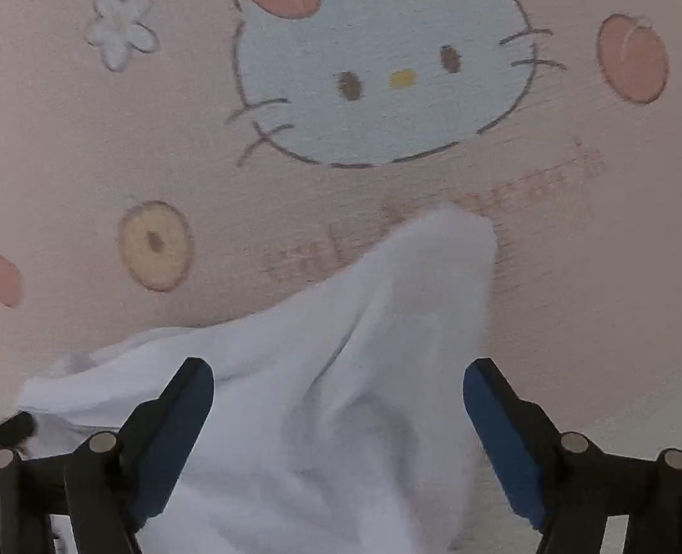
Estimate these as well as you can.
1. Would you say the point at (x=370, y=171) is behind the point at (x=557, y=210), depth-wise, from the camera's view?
yes
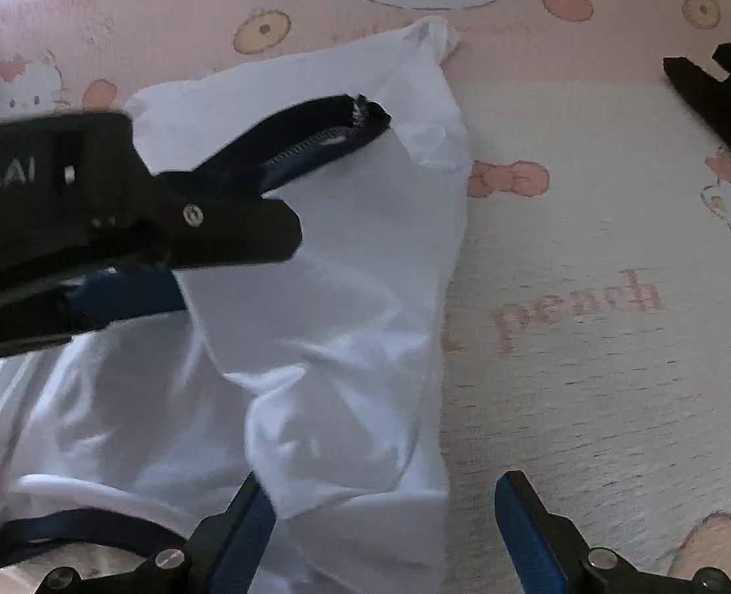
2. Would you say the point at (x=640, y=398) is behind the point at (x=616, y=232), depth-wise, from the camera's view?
no
